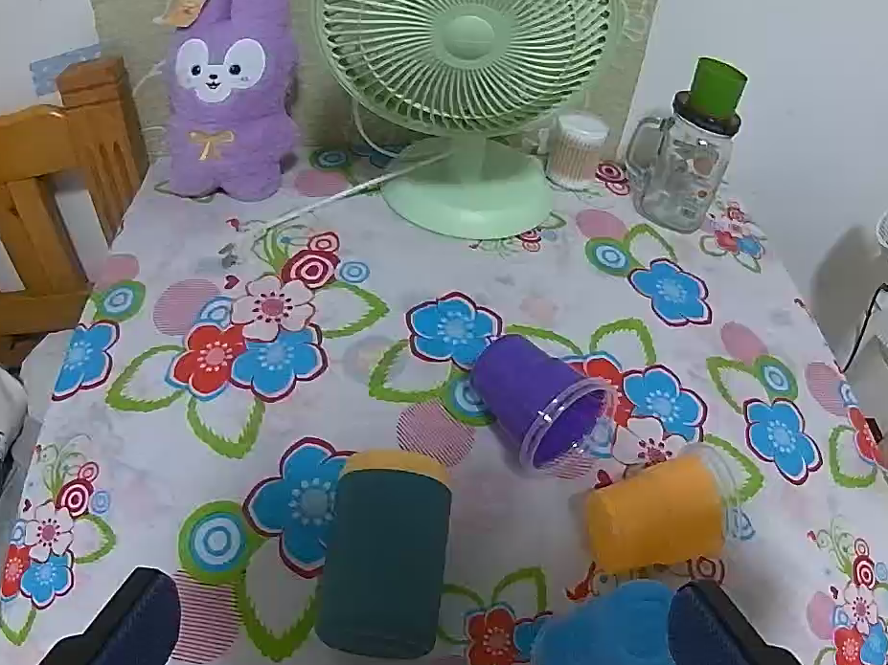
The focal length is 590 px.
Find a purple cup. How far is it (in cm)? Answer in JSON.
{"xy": [539, 400], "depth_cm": 35.2}
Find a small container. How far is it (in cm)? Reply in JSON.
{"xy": [577, 137], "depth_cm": 55.7}
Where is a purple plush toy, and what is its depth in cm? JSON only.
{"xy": [231, 133], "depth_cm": 49.8}
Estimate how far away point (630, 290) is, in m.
0.514
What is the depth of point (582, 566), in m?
0.358
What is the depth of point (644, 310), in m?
0.501
